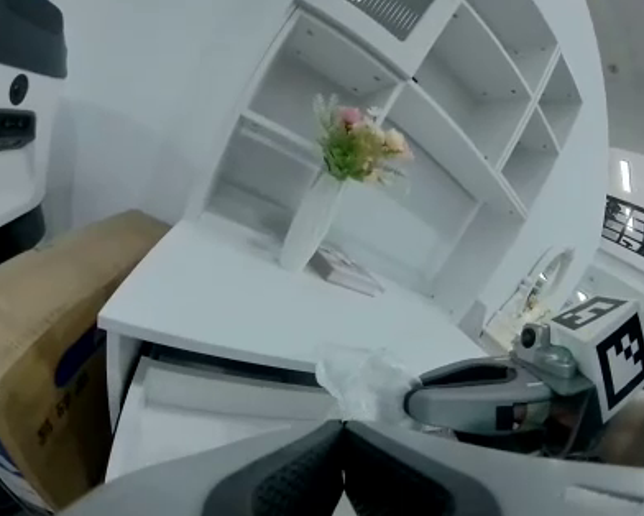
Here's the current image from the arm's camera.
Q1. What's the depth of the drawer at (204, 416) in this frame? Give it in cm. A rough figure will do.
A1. Looks like 33 centimeters.

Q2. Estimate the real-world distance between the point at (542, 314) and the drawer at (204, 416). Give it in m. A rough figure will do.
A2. Straight line: 2.45 meters.

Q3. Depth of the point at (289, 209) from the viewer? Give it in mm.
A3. It's about 832 millimeters away.

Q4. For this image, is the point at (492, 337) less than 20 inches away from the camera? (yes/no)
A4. No

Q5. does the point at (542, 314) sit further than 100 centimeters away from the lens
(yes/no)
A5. Yes

